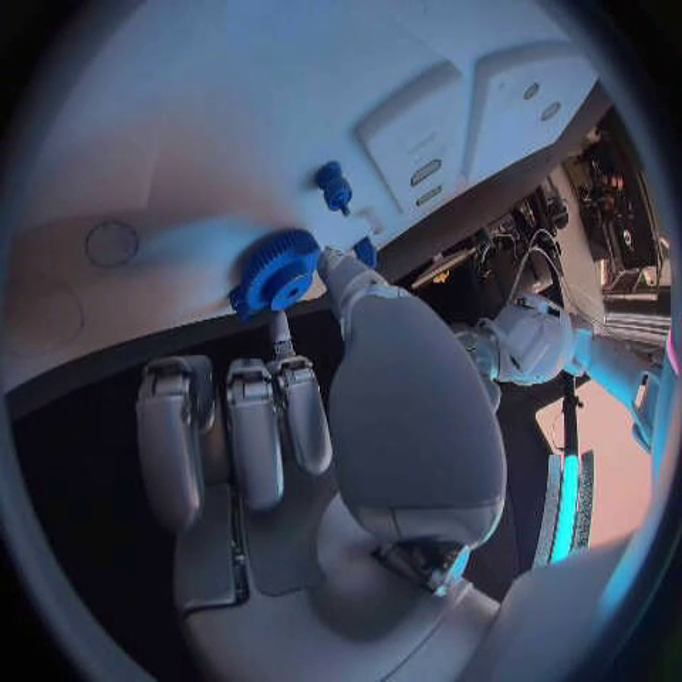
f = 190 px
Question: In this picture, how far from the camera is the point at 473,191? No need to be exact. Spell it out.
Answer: seventeen centimetres

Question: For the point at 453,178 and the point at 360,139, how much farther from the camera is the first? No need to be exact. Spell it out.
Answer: six centimetres

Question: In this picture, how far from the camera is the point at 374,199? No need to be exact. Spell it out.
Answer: twelve centimetres

